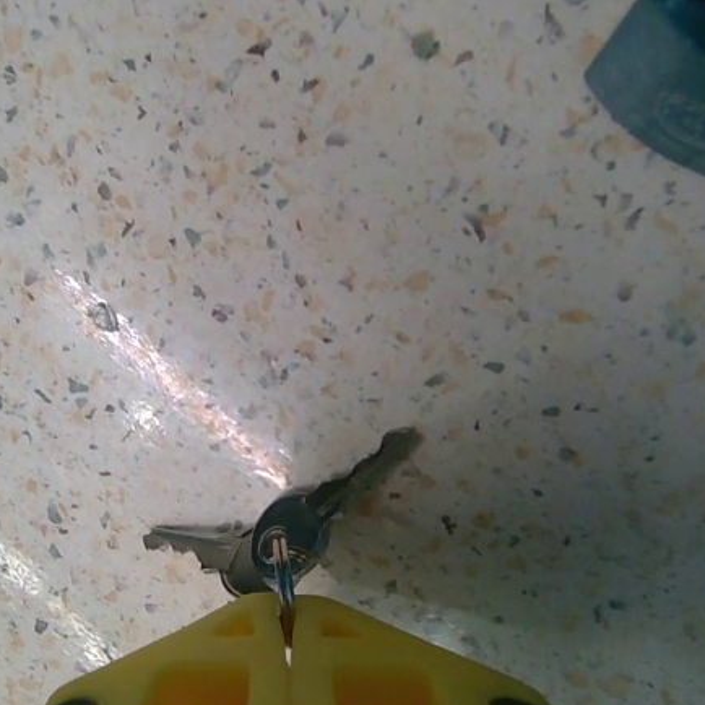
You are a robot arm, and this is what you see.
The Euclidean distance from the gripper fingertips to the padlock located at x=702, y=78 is 0.084 meters.
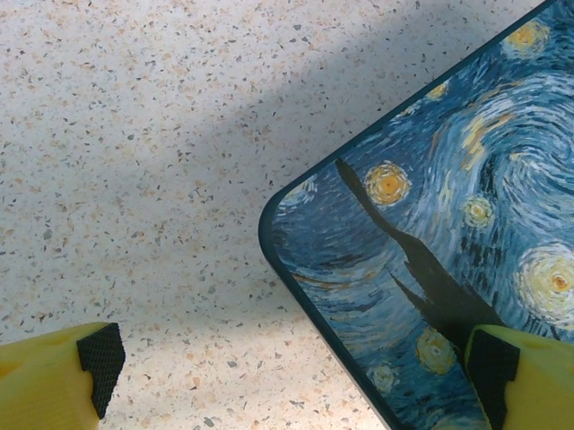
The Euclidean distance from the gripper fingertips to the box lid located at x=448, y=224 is 0.057 meters.
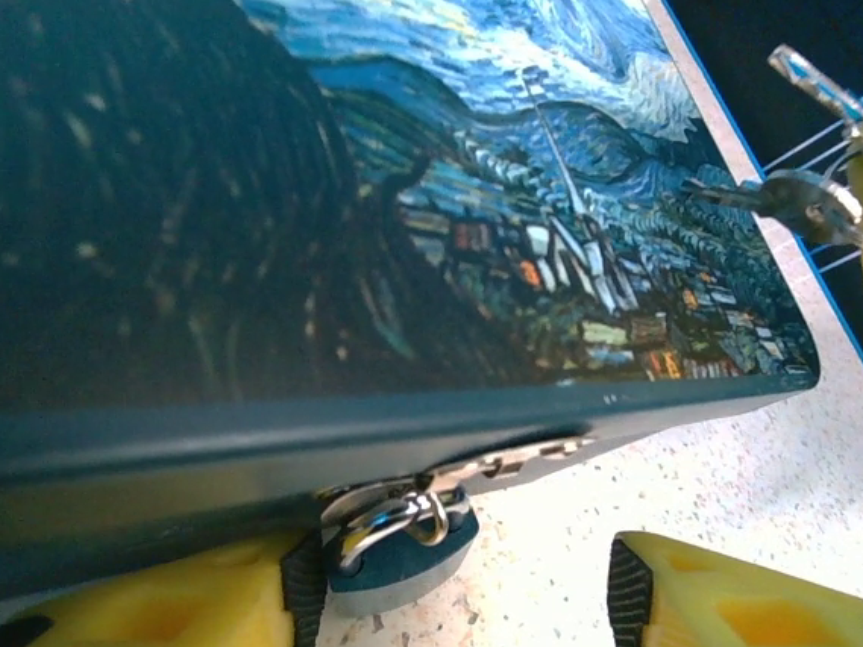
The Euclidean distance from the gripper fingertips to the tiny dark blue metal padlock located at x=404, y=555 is 0.009 meters.
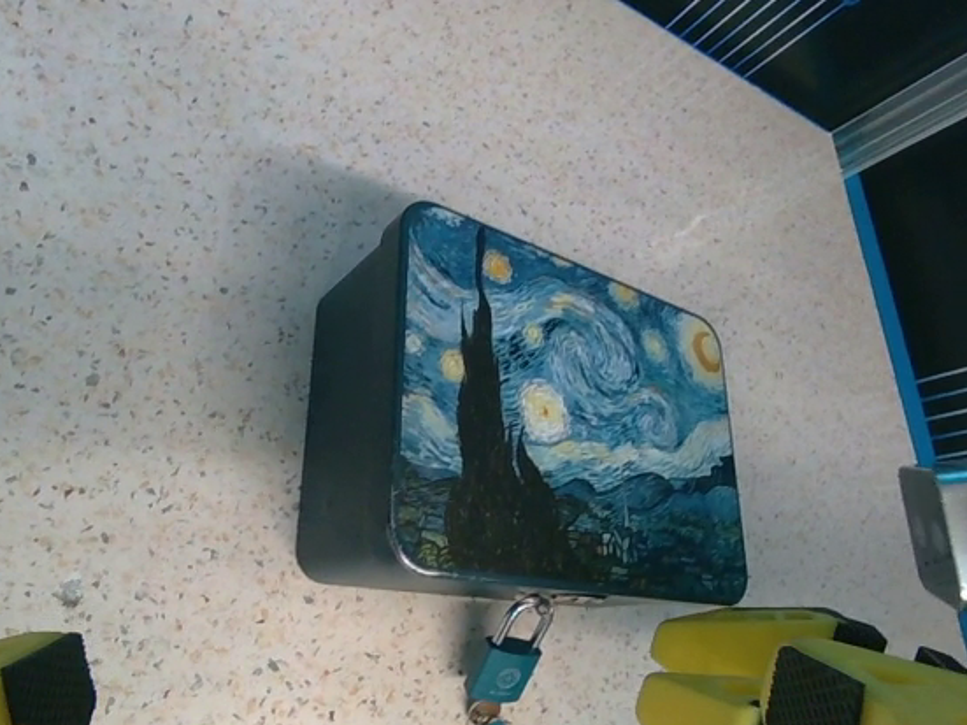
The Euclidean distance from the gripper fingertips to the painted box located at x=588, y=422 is 0.175 meters.
